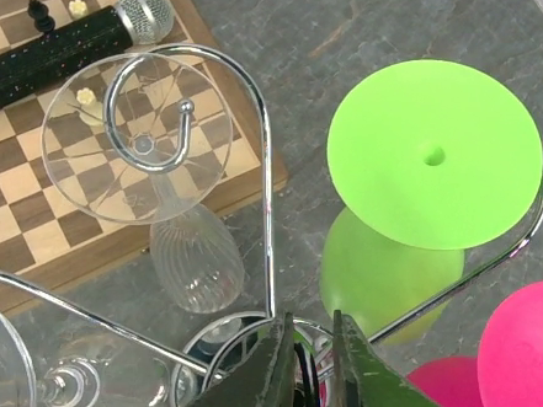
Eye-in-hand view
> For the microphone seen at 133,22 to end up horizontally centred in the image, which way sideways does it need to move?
right
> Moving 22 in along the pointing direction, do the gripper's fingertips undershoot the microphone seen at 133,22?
no
